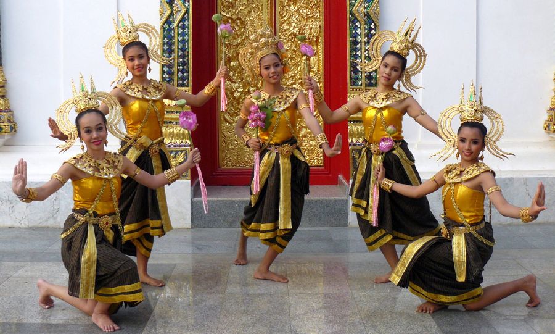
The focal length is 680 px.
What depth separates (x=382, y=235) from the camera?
16.1 feet

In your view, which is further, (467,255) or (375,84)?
(375,84)

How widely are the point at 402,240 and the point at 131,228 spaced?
6.50 feet

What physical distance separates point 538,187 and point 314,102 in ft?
6.11

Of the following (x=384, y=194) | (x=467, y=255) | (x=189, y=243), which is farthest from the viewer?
(x=189, y=243)

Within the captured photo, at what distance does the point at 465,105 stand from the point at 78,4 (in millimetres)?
4182

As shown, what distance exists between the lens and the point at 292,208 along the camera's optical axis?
16.5 feet

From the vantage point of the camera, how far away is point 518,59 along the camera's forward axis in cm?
695

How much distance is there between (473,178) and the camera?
4.15m

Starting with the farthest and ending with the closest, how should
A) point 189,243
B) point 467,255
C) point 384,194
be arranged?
1. point 189,243
2. point 384,194
3. point 467,255

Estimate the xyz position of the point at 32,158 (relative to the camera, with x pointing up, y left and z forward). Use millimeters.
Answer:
(80, 2452, 6777)

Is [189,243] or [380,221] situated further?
[189,243]

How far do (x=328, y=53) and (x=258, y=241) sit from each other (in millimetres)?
2260

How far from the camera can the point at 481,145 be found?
164 inches

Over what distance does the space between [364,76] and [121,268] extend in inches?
132

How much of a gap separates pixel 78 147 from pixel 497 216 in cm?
428

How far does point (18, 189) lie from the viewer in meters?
3.70

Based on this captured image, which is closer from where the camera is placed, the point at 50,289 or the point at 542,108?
the point at 50,289

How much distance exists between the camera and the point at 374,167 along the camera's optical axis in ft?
16.1

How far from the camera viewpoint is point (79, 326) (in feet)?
13.4

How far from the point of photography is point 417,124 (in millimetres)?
6914

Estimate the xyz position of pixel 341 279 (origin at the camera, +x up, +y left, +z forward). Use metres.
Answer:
(-0.83, -0.47, 4.98)

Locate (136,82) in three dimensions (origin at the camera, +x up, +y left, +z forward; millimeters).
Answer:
(620, 1034, 4961)
